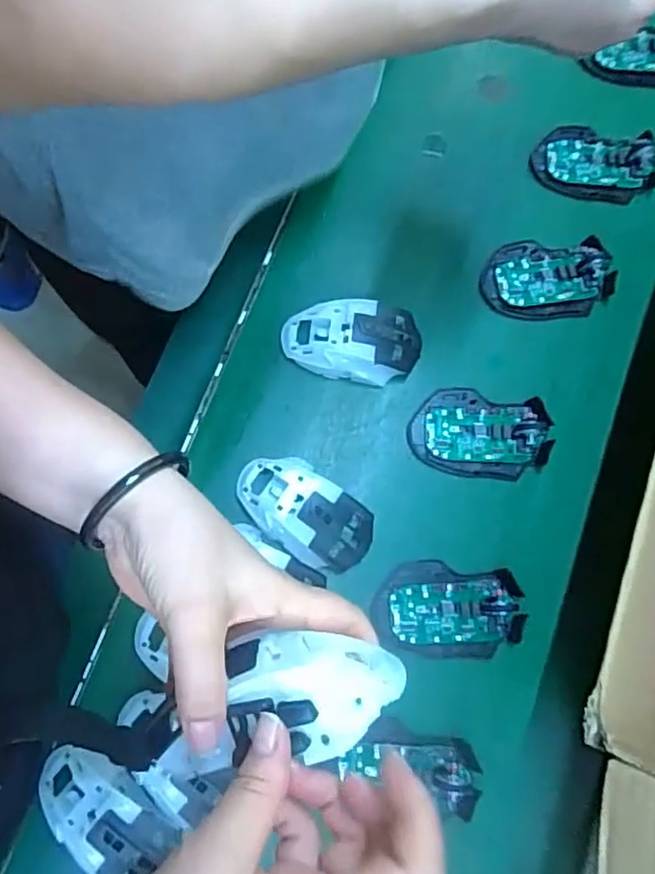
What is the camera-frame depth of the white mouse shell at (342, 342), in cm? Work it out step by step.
Edges: (282, 327), (421, 352)
Actual span across the view ≈ 12.2 cm
Apparent span = √((421 − 282)² + (352 − 327)²) = 141 px
Focal length ≈ 630 px
Depth = focal length × actual span ÷ apparent span = 630 × 12.2 ÷ 141 = 54.5 cm
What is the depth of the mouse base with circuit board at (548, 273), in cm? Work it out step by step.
Edges: (478, 285), (617, 274)
Actual span across the view ≈ 12.6 cm
Apparent span = √((617 − 478)² + (285 − 274)²) = 139 px
Depth = focal length × actual span ÷ apparent span = 630 × 12.6 ÷ 139 = 57.1 cm
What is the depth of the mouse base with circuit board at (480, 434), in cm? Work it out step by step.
Edges: (408, 425), (554, 444)
Actual span across the view ≈ 12.5 cm
Apparent span = √((554 − 408)² + (444 − 425)²) = 147 px
Depth = focal length × actual span ÷ apparent span = 630 × 12.5 ÷ 147 = 53.6 cm
